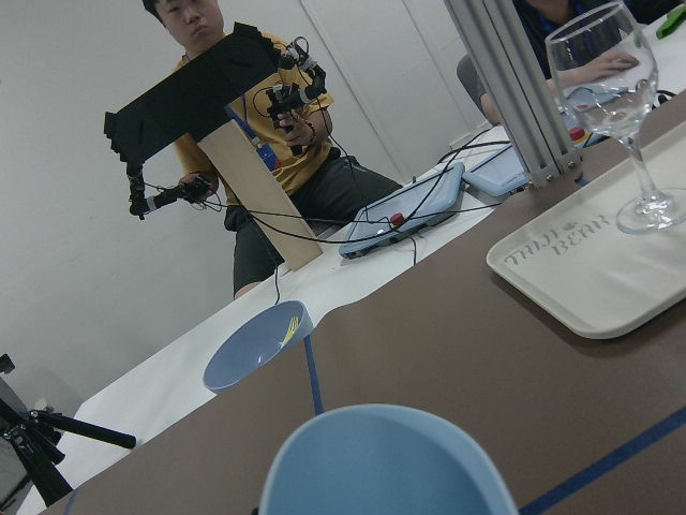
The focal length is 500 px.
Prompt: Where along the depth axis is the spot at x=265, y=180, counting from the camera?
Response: Close to 120.0 centimetres.

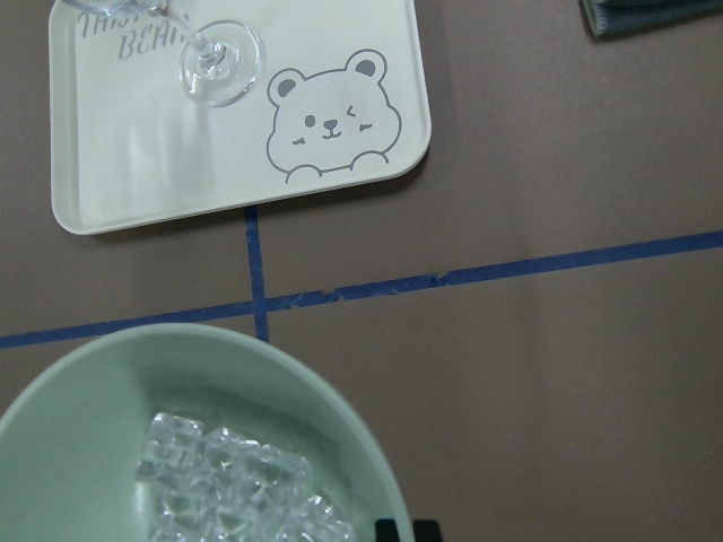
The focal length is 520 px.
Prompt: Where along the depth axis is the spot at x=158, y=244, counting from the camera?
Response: Close to 41.3 centimetres.

